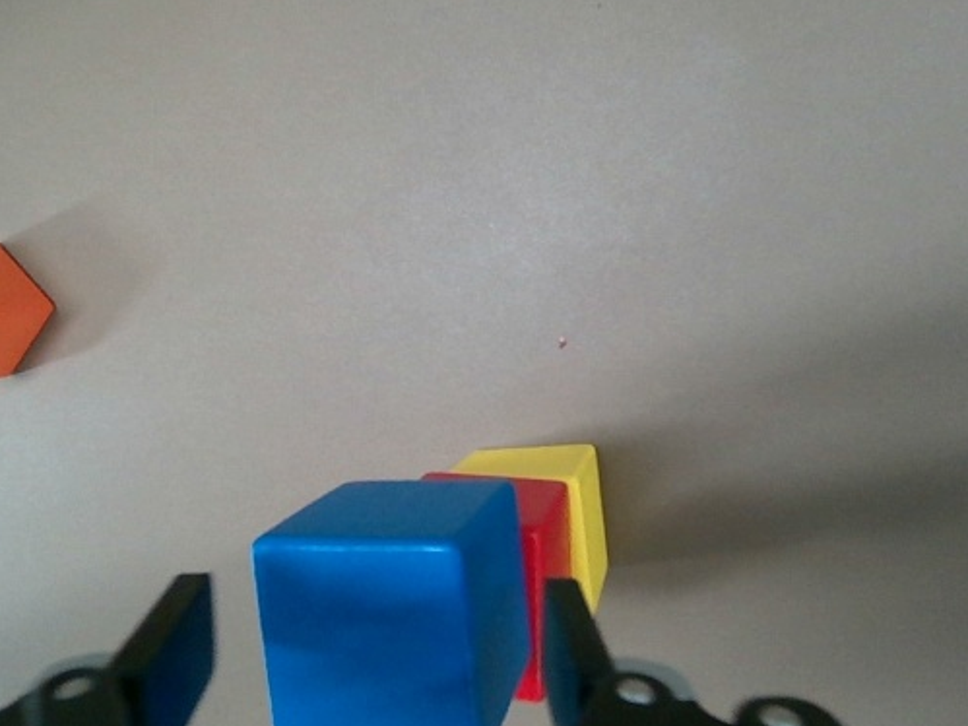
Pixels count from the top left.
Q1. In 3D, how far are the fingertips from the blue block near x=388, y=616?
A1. About 1.1 cm straight-line.

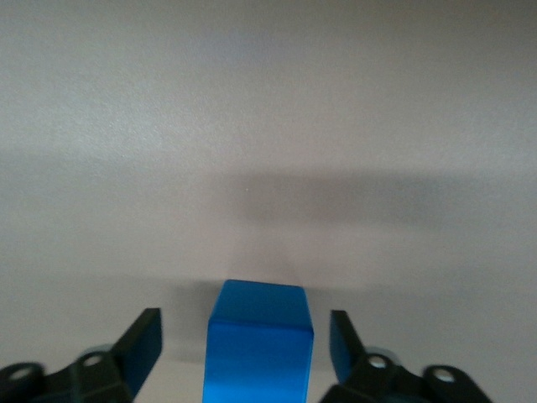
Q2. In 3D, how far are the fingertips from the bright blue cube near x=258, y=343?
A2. About 1.3 cm straight-line.

